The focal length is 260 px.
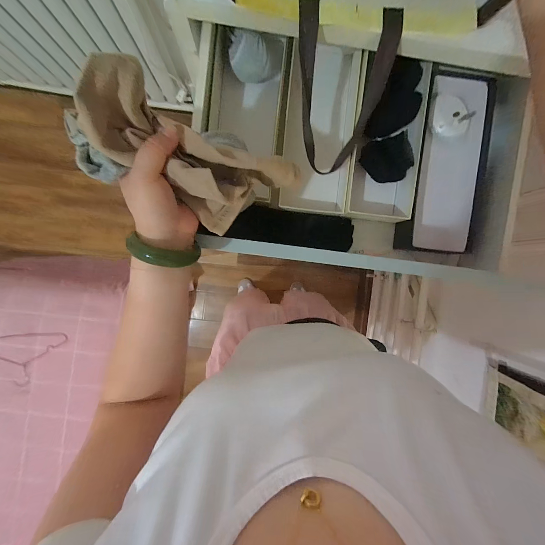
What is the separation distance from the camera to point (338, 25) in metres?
0.308

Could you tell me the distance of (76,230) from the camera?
1374 millimetres

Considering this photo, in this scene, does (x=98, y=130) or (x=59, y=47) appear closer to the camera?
(x=98, y=130)

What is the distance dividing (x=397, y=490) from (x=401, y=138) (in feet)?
1.440

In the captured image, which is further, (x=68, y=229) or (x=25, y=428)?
(x=68, y=229)

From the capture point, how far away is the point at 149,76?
934mm

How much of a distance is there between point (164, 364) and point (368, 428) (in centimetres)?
22.9

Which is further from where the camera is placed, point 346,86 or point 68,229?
point 68,229

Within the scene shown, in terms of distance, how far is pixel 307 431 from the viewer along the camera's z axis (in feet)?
0.602

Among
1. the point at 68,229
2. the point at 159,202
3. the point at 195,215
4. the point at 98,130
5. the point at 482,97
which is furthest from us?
the point at 68,229

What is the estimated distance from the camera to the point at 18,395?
891 millimetres

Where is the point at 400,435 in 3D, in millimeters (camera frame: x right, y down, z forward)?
(82, 104, 164)

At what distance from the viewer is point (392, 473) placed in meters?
0.149

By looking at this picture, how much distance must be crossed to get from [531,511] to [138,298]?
31.4 cm

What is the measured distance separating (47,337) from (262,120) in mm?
1045

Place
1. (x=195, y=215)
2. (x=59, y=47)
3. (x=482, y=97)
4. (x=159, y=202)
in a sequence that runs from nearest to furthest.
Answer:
(x=159, y=202)
(x=195, y=215)
(x=482, y=97)
(x=59, y=47)

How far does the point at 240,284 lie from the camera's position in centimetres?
131.7

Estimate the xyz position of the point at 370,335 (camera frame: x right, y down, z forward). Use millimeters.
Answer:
(433, 278, 1133)

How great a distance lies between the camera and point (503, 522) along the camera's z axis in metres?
0.120

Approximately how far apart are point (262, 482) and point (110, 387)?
0.216m

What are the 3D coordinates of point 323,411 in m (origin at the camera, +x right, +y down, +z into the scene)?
(0.038, 0.104, 0.193)

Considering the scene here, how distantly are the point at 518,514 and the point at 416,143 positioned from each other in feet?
1.385

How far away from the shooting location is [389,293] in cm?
105.3
